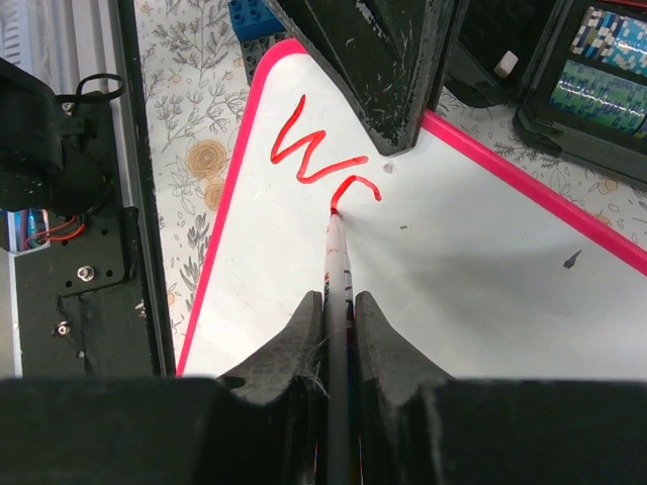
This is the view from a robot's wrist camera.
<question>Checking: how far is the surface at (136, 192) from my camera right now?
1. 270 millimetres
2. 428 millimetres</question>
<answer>2</answer>
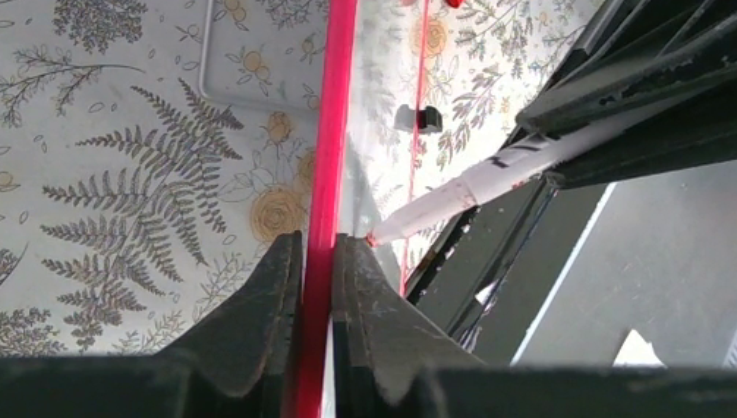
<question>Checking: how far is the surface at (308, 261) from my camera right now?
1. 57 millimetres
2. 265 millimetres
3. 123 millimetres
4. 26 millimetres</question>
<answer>3</answer>
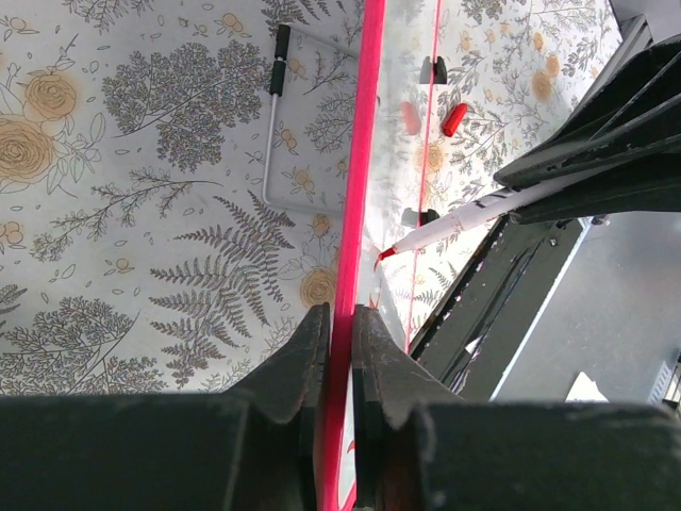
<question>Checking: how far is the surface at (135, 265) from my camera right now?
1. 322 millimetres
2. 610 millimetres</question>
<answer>1</answer>
